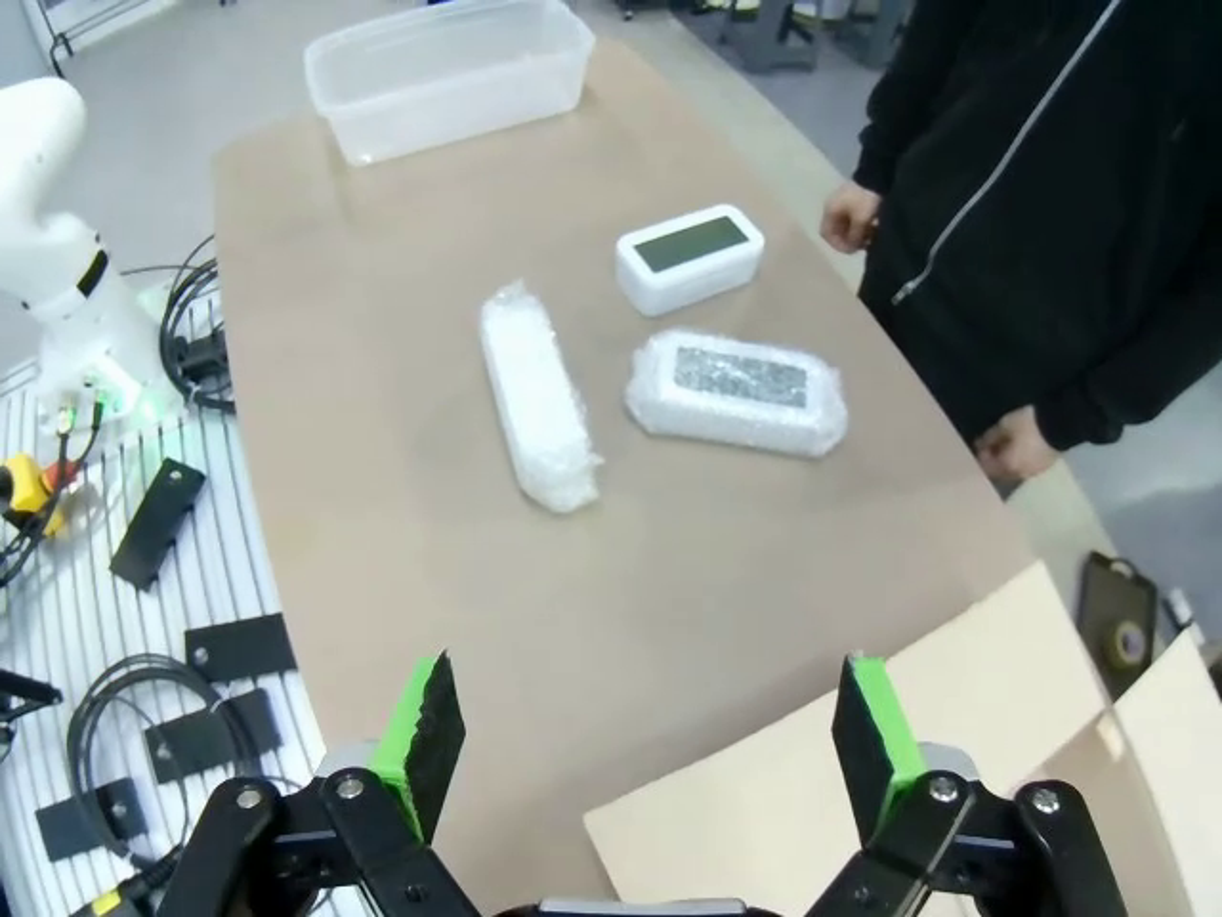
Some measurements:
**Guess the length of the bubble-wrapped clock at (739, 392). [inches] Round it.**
Approx. 7 inches.

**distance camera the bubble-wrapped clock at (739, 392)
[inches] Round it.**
Approx. 21 inches.

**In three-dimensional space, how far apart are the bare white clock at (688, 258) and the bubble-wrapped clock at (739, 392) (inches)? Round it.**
Approx. 6 inches.

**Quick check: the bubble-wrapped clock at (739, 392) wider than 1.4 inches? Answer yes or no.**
Yes.

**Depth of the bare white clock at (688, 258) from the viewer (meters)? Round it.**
Approx. 0.61 meters.

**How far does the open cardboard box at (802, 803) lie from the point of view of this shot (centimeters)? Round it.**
Approx. 34 centimeters.

